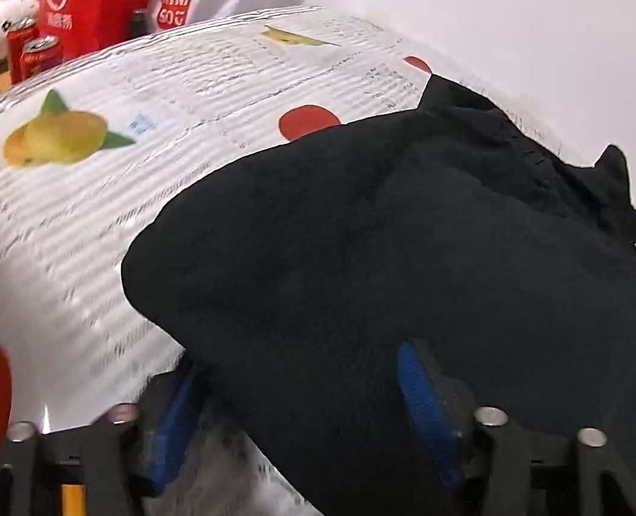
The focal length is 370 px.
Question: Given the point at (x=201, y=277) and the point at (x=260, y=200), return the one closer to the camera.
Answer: The point at (x=201, y=277)

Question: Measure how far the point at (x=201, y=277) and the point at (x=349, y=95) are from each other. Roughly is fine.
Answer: About 21 cm

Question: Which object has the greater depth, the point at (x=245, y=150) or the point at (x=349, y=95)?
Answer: The point at (x=349, y=95)

